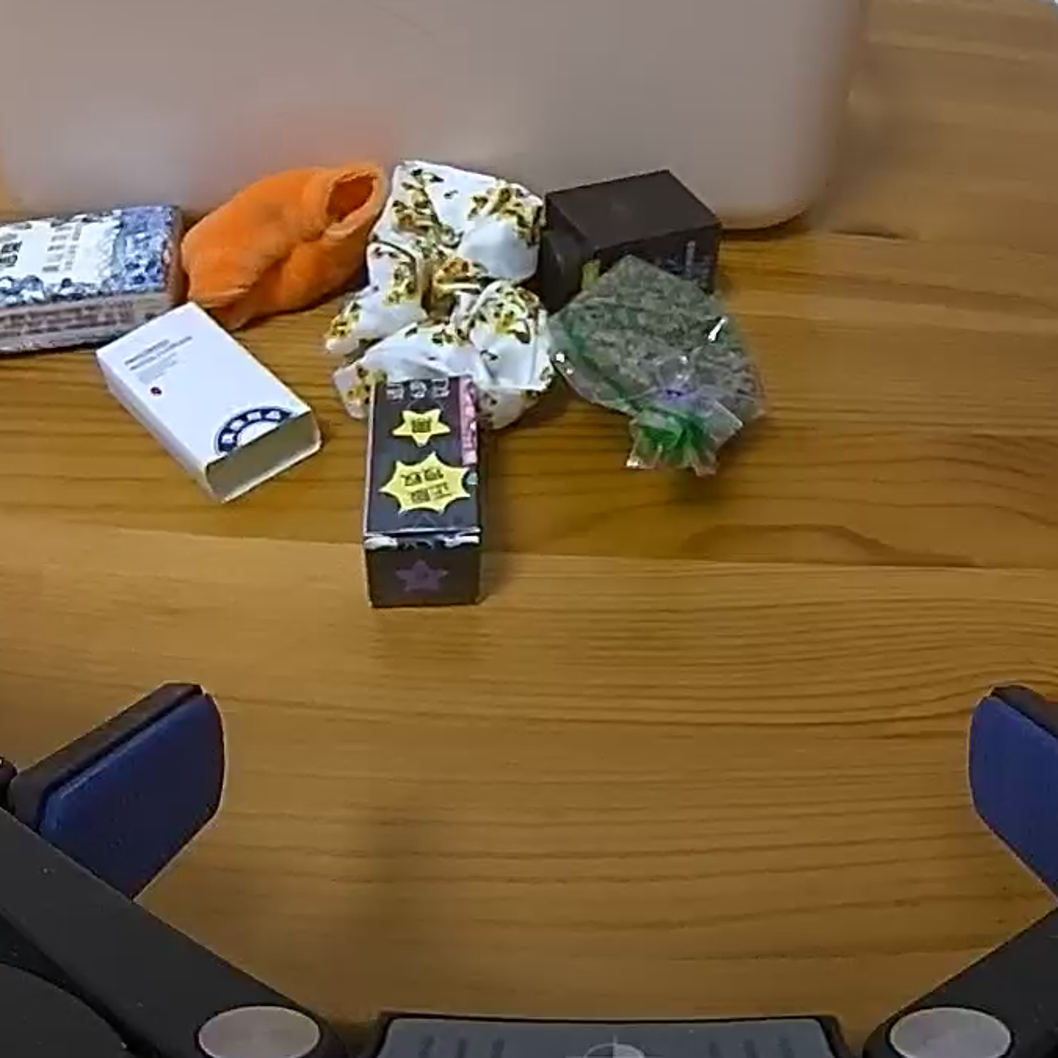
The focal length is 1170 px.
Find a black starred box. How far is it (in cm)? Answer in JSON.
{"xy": [423, 423], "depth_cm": 26.4}
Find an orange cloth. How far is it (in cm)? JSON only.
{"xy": [284, 240], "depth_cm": 31.6}
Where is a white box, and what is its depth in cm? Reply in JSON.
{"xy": [188, 381], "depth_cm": 28.4}
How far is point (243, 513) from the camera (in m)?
0.269
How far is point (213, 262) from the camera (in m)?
0.311
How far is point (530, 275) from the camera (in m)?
0.324
